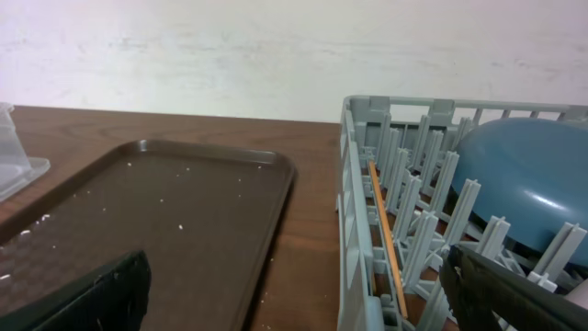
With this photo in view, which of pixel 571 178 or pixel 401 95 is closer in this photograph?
pixel 571 178

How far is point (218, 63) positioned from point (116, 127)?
0.238 meters

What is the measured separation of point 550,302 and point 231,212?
0.336 meters

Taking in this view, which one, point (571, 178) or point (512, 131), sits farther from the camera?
point (512, 131)

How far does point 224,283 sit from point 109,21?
0.568 metres

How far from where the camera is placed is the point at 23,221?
34.4 cm

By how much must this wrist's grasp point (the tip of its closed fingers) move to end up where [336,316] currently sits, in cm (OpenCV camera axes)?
(4.0, 9.8, 16.4)

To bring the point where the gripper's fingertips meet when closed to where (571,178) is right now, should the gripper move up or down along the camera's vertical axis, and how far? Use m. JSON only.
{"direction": "up", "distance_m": 0.022}

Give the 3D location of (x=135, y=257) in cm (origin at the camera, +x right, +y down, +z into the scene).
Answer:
(-4.6, 2.8, 8.8)

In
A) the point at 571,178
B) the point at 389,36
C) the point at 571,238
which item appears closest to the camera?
the point at 571,238

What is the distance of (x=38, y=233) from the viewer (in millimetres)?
334

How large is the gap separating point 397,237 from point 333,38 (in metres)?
0.383

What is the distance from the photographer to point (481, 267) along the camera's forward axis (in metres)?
0.077

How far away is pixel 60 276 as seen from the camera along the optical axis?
0.937 ft

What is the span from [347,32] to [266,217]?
36.8cm

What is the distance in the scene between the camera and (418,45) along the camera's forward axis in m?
0.527

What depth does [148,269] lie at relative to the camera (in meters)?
0.096

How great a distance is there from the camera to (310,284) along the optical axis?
0.937 ft

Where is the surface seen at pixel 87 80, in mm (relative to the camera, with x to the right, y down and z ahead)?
(-442, -182, 642)

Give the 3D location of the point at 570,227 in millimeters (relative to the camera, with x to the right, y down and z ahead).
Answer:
(208, 47, 221)

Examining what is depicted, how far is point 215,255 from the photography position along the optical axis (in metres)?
0.312

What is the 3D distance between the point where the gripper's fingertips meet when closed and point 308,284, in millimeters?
208

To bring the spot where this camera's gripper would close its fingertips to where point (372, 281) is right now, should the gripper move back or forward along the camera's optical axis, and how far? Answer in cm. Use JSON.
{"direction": "forward", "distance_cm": 7.6}

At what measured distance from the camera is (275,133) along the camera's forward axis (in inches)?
22.51

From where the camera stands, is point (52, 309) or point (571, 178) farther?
point (571, 178)

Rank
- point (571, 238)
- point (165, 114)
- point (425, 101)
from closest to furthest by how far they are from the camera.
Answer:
1. point (571, 238)
2. point (425, 101)
3. point (165, 114)

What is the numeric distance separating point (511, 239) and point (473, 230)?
0.117 ft
